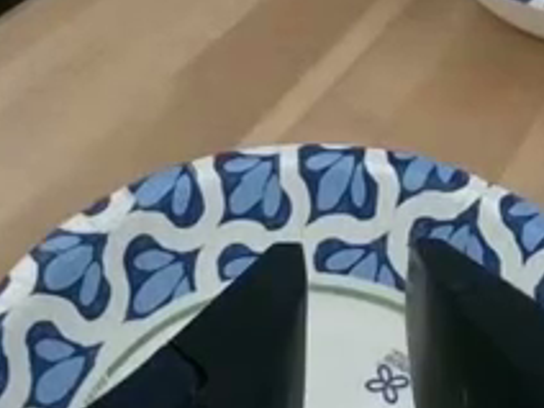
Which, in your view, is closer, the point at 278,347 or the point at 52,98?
the point at 278,347

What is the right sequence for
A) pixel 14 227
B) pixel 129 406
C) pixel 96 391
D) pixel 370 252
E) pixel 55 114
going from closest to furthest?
pixel 129 406, pixel 96 391, pixel 370 252, pixel 14 227, pixel 55 114

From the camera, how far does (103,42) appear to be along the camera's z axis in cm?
35.6

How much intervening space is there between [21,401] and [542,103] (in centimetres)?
22.6

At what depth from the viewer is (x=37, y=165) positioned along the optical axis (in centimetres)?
30.4

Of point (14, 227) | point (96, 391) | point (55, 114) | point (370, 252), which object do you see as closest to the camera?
point (96, 391)

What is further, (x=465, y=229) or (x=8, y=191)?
(x=8, y=191)

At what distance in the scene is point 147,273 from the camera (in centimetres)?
23.9

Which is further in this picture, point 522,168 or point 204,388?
point 522,168

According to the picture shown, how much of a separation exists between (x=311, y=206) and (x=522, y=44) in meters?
0.16

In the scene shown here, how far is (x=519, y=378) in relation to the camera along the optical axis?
0.224 feet

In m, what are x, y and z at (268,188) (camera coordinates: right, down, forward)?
(-0.001, -0.005, 0.248)

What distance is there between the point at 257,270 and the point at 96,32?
0.29 meters

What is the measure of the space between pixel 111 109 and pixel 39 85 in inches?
1.36

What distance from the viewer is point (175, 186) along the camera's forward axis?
9.49 inches

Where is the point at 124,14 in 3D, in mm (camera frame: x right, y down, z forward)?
(-67, -86, 372)

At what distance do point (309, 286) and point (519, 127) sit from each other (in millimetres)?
116

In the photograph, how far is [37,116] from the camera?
0.32m

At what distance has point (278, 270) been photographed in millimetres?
95

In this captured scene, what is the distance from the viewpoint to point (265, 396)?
6.7 centimetres

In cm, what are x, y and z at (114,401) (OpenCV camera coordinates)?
(-1.2, 1.5, 6.7)

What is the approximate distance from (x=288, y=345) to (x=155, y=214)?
0.536 ft

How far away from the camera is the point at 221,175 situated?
245mm
